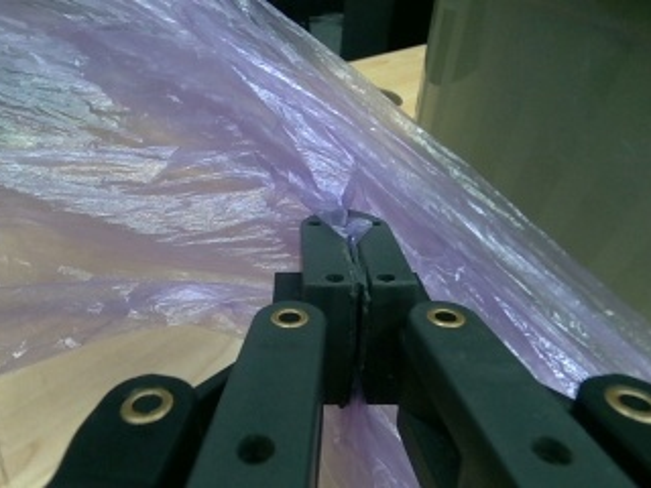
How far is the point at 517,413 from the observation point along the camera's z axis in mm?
56

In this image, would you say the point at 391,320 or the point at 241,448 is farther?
the point at 391,320

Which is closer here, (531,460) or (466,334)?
(531,460)

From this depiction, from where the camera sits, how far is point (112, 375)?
7.97 inches

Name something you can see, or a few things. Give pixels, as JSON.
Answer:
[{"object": "purple bag", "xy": [78, 204]}, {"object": "green bin", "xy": [586, 153]}]

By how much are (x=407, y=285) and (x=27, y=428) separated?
18.5 centimetres

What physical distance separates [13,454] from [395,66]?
51.6 centimetres

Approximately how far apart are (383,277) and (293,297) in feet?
0.061

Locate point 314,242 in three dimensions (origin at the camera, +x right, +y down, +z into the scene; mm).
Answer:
(-3, 0, 102)

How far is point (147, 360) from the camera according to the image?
0.211 meters

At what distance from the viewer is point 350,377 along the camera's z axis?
90 mm

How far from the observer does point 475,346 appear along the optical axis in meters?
0.069

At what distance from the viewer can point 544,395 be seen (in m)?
0.059

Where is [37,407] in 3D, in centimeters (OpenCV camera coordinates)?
(-12.6, 7.2, 18.7)

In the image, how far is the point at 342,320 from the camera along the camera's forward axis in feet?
0.279

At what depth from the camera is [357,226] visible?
0.118 m

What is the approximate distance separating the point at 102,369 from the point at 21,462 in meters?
0.047

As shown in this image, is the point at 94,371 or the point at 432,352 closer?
the point at 432,352
